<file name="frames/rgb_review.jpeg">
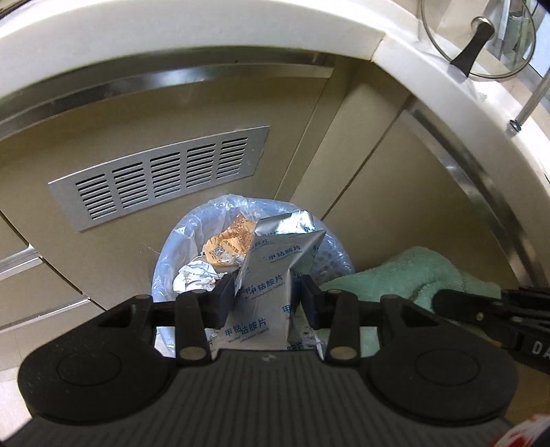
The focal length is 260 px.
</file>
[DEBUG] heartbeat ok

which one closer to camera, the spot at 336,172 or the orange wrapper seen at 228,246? The orange wrapper seen at 228,246
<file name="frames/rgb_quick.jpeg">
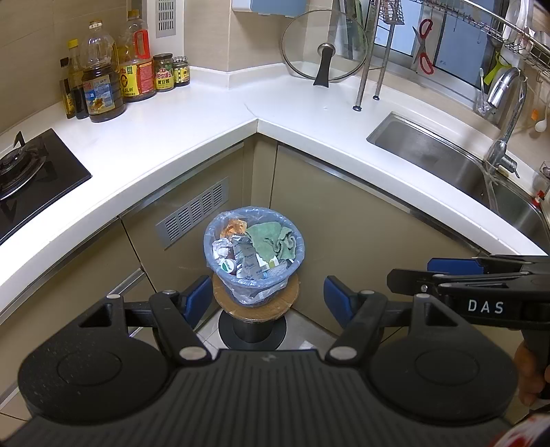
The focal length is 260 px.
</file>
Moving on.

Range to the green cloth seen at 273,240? 0.646 m
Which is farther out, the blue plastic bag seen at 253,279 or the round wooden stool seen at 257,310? The round wooden stool
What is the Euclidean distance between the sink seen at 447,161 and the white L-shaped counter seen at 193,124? 0.834 m
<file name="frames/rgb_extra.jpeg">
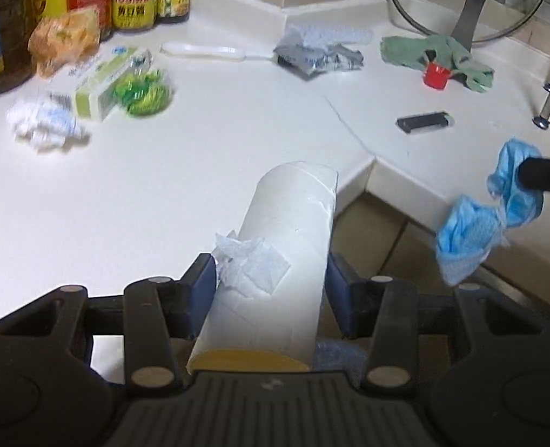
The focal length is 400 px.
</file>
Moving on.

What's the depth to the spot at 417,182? 0.346 m
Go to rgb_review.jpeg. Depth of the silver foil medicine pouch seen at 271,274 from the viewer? 0.142 m
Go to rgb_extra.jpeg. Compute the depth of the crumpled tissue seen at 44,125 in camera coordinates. 0.277 m
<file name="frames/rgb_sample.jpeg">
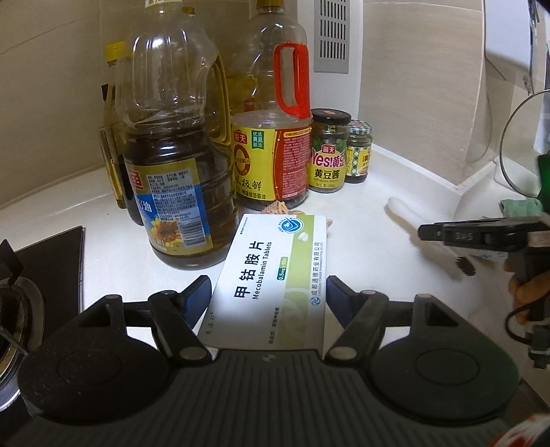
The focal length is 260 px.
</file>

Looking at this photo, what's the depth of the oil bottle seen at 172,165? 0.198 m
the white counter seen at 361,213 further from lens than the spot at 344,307 Yes
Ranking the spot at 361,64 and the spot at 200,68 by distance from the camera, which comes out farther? The spot at 361,64
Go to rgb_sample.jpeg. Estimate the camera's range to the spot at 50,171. 0.332 m
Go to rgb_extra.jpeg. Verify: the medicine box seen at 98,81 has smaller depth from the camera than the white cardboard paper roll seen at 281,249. No
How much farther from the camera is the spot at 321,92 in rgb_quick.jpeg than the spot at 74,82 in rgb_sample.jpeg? 0.529 m
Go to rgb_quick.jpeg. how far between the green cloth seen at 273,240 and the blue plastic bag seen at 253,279 0.128 m
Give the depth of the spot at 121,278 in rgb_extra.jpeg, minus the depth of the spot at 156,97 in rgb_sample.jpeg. 0.048 m
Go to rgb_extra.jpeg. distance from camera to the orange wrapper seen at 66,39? 0.349 m
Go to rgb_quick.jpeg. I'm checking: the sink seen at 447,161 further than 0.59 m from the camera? Yes
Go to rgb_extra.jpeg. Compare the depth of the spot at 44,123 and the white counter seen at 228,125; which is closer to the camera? The spot at 44,123
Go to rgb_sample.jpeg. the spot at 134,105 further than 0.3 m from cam No
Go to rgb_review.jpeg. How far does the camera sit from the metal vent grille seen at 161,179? 0.243 m
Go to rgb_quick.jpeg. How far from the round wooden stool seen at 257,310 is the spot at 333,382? 0.702 m
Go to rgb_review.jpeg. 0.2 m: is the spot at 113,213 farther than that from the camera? Yes
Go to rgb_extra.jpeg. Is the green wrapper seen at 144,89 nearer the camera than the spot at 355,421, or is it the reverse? The spot at 355,421
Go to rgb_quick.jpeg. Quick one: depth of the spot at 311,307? 0.941 m
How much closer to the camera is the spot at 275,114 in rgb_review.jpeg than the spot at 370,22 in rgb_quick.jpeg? 0.486 m
